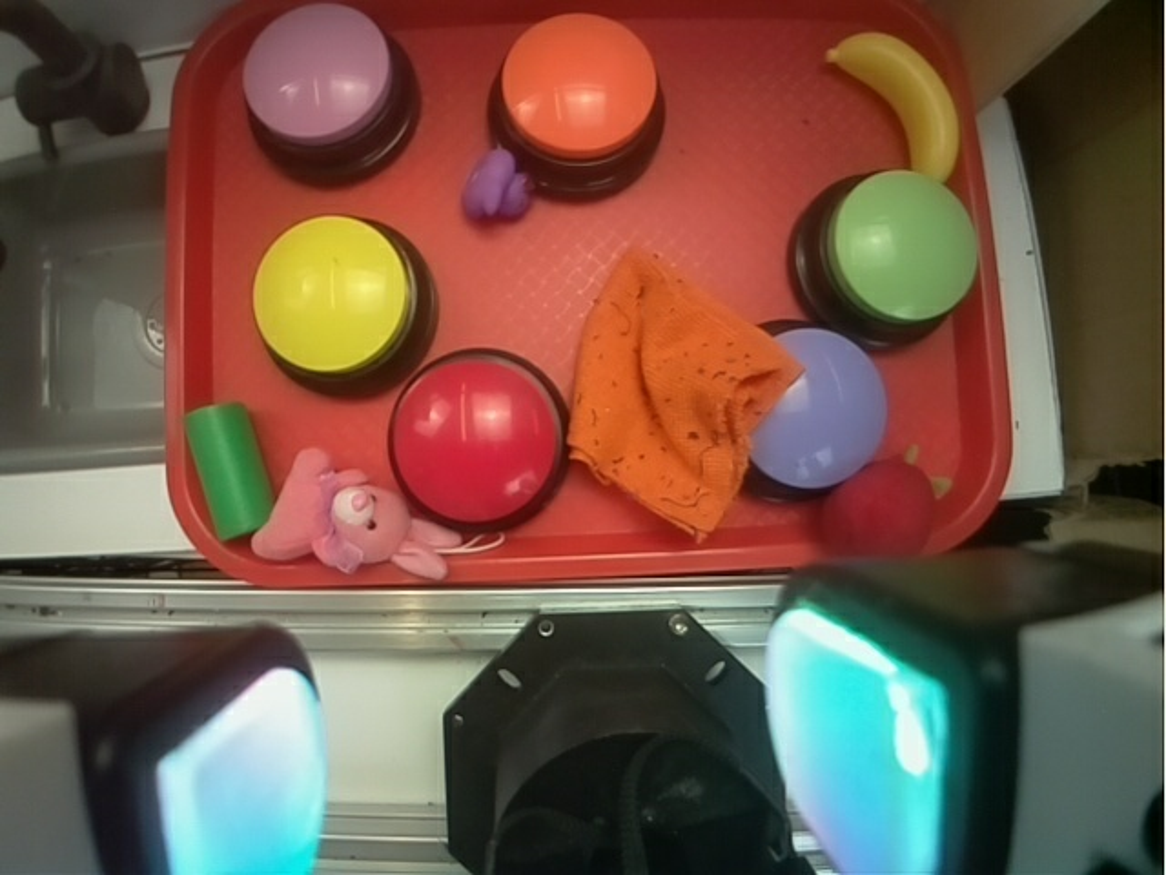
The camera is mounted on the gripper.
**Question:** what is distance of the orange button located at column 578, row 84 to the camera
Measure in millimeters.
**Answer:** approximately 263 millimeters

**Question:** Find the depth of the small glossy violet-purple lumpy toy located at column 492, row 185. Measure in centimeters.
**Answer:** approximately 27.5 centimeters

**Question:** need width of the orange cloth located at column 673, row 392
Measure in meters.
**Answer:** approximately 0.090 meters

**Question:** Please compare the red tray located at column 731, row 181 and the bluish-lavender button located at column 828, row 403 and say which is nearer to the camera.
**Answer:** the bluish-lavender button

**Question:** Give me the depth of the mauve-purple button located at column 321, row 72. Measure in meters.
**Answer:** approximately 0.267 meters

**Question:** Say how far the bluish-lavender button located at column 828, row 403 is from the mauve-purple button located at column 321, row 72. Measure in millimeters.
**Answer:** approximately 274 millimeters

